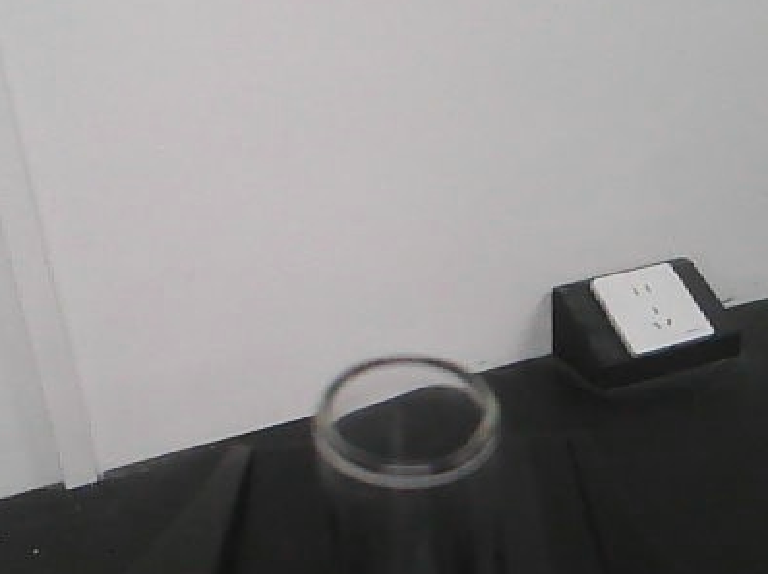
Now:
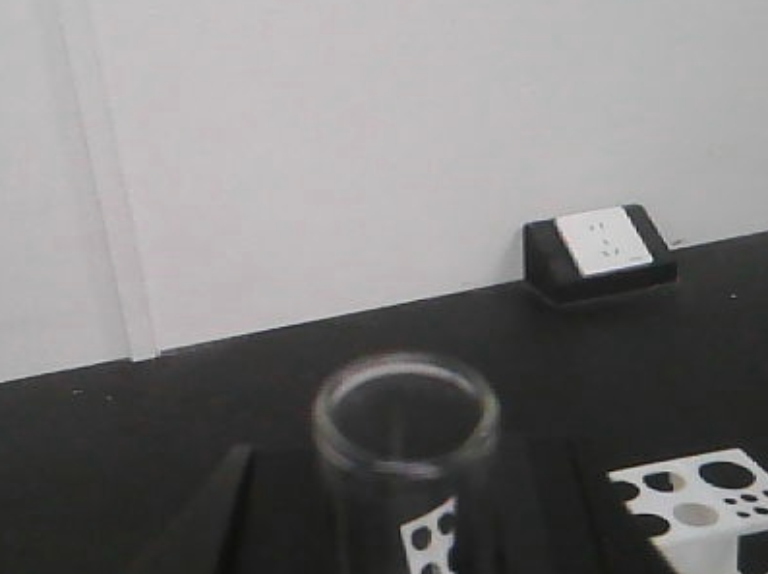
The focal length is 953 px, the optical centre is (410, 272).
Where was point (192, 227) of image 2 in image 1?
[141, 311]
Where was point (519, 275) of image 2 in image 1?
[547, 349]
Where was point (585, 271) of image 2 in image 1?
[634, 349]
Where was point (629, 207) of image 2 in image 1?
[677, 263]
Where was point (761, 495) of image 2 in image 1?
out of view
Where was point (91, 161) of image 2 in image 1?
[4, 233]
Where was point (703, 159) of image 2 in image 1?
[759, 202]
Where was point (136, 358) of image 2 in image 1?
[70, 484]
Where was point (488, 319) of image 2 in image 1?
[519, 414]
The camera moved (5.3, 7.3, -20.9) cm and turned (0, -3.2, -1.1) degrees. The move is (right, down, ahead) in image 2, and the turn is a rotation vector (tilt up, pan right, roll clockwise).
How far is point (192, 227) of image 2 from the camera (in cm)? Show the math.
Match in image 1: (141, 311)
Lens distortion: small
Corrected for the turn = (141, 311) rotated by (0, 3.2, 1.1) degrees = (197, 306)
Shift in y = 306 - 227 = 79 px
Pixels from centre = 306 - 272 = 34 px
Depth = (focal length · move down - pixels from centre · move ahead) / shift = (953 · 7.3 - 34 · (-20.9)) / 79 = (6956.9 - (-710.6)) / 79 = 7667.5 / 79 = 97.1 cm
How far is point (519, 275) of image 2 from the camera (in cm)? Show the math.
Match in image 1: (547, 349)
Lens distortion: small
Corrected for the turn = (547, 349) rotated by (0, 3.2, 1.1) degrees = (600, 353)
Shift in x = 600 - 519 = 81 px
Pixels from centre = 600 - 410 = 190 px
Depth = (focal length · move right - pixels from centre · move ahead) / shift = (953 · 5.3 - 190 · (-20.9)) / 81 = (5050.9 - (-3971)) / 81 = 9021.9 / 81 = 111.4 cm
